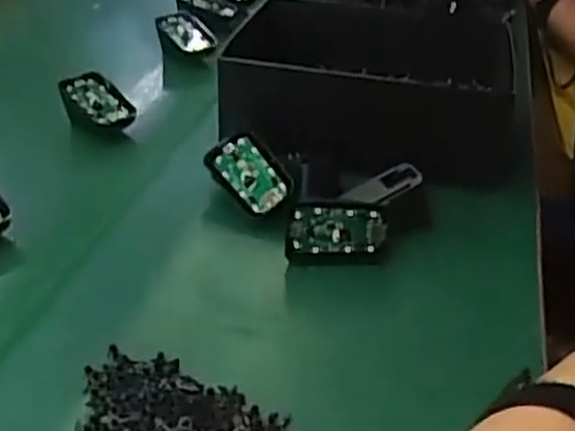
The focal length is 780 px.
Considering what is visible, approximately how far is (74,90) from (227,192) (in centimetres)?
20.6

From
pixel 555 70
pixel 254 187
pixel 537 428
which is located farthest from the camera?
pixel 555 70

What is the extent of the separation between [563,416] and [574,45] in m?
0.817

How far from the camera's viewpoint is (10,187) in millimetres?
1000

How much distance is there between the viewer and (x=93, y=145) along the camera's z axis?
0.686m

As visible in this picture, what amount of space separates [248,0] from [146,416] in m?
0.680

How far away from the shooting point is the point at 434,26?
77.0 centimetres

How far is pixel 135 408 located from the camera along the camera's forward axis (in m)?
0.401

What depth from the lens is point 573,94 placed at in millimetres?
1063

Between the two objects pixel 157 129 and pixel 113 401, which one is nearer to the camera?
pixel 113 401

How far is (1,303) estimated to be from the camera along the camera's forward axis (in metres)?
0.519

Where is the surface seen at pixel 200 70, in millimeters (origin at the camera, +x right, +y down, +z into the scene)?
(-92, -153, 836)

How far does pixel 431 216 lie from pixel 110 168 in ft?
0.990

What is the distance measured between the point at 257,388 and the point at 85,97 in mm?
312

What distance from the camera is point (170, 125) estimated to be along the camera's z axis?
0.739 m

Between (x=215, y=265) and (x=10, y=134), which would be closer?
(x=215, y=265)

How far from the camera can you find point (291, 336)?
0.517 metres

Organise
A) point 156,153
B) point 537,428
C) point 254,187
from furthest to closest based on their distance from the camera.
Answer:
point 156,153
point 254,187
point 537,428

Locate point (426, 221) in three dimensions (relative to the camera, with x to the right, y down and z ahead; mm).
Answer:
(100, 4, 556)

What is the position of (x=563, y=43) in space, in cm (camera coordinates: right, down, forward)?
(36.2, -22.5, 100.8)

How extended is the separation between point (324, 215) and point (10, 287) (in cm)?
21.0

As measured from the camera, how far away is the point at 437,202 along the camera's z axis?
558mm

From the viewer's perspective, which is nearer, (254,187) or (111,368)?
(111,368)
